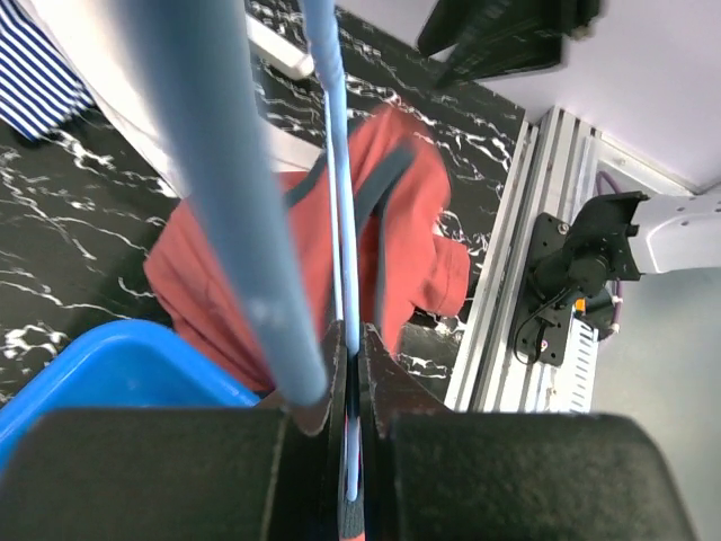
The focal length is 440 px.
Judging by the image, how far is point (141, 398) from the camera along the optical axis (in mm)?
363

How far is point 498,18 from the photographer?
0.820 feet

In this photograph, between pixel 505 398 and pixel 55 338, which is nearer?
pixel 55 338

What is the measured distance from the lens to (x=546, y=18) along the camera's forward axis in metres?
0.250

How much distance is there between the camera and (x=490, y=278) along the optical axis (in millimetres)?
536

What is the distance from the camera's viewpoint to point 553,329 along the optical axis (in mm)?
519

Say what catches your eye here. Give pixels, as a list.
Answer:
- wire (344, 227)

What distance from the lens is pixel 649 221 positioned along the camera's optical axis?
15.56 inches

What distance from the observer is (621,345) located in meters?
0.553

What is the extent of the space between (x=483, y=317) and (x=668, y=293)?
303 mm

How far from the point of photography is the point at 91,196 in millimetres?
433

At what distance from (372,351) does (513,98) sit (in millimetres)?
667

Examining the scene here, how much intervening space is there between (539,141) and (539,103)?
66mm

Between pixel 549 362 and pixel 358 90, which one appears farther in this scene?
pixel 358 90

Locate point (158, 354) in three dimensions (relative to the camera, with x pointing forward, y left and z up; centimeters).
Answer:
(28.5, 13.3, -5.2)

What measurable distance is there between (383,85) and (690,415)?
581 mm

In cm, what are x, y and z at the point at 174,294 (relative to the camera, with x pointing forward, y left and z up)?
(38.3, 16.4, -1.8)

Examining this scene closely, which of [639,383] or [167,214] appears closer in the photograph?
[167,214]
